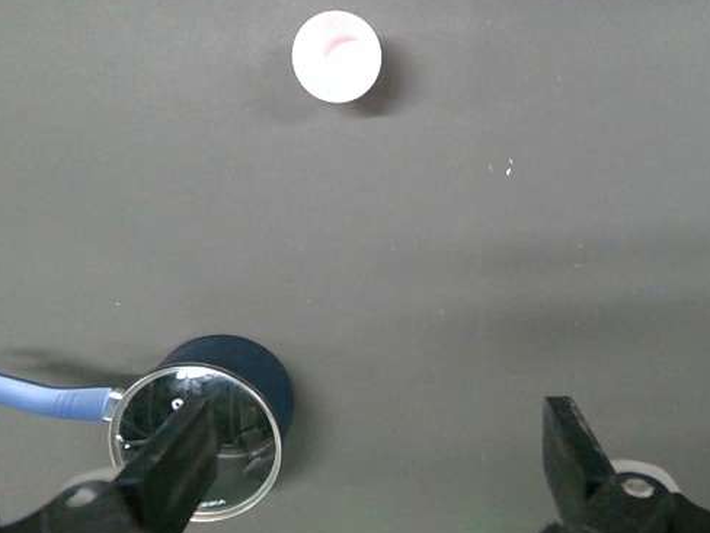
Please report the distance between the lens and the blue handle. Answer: Close to 55.6 centimetres.
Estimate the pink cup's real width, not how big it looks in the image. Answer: Best guess: 7.7 centimetres.
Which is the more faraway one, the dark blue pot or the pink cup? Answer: It would be the dark blue pot.
